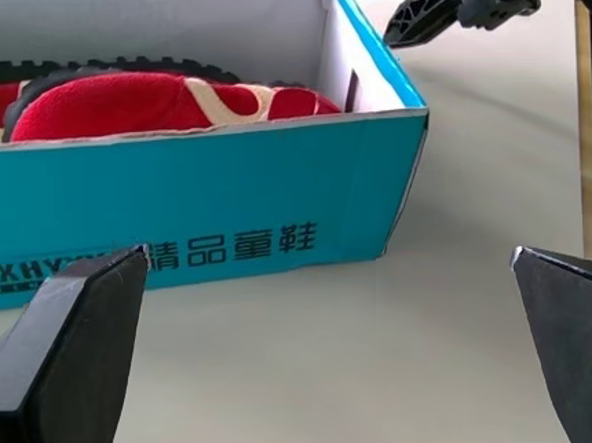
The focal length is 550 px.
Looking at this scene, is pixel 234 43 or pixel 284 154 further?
pixel 234 43

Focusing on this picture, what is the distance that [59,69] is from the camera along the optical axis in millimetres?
282

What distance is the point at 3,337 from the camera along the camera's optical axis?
67 mm

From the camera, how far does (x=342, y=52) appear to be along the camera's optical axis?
299mm

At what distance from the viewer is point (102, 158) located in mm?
196

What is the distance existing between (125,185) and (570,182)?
269 mm

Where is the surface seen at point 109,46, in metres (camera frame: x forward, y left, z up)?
(0.306, 0.105, 0.099)

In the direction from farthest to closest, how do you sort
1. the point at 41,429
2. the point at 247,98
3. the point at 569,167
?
the point at 569,167
the point at 247,98
the point at 41,429

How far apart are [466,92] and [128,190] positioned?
276 mm

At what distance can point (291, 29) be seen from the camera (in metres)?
0.320

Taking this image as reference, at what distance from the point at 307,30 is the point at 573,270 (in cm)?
26.8

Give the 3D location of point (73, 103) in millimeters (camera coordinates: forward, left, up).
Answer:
(235, 97, 51)

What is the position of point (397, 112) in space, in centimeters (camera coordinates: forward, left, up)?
(21.4, -3.9, 4.3)

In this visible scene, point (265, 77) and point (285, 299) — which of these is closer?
point (285, 299)

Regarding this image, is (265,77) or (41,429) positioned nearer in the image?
(41,429)

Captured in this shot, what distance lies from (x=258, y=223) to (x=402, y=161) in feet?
0.221

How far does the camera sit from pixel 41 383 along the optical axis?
0.060 metres

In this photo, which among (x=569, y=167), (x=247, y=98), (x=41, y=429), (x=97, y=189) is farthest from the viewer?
(x=569, y=167)

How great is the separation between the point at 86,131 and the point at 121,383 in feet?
0.573

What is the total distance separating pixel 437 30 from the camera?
1.192 ft

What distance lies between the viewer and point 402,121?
21.6 cm

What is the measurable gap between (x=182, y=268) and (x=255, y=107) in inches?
3.40

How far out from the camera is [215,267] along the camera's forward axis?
251 mm
